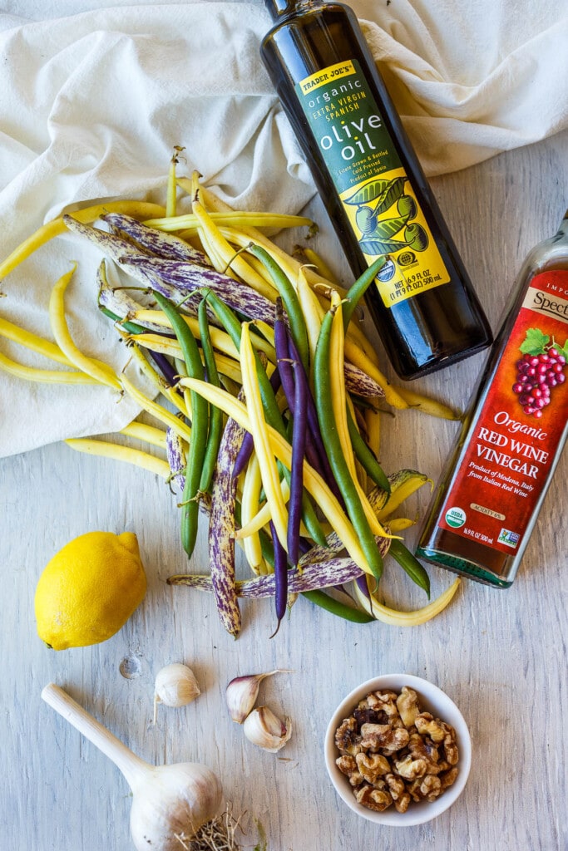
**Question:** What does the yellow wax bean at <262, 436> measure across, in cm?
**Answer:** 0.8 cm

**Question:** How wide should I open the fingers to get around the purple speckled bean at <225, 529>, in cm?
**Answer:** 1.5 cm

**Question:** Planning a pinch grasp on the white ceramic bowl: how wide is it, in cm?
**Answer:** 8.9 cm

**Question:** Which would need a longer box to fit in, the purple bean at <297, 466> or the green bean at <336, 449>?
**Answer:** the green bean

